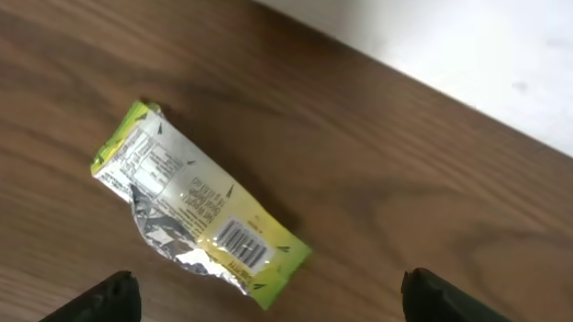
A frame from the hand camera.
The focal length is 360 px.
Distance from camera to point (565, 94): does it exceed 30 cm? (Y/N)
Answer:
N
the depth at point (233, 8)?
Answer:
About 23.9 cm
is the camera less than 30 cm away from point (373, 12)
(Y/N)
Answer:
Y
Which is nearer in depth, point (408, 287) or point (553, 35)?
Answer:
Point (408, 287)
Is point (367, 173) nearer the camera than point (83, 186) is? (Y/N)
Answer:
N
Between point (553, 35) and point (373, 12), how far is it?
Answer:
About 9.1 cm
Length of the straight line joining point (408, 287) and point (233, 8)?
Answer:
About 21.1 cm
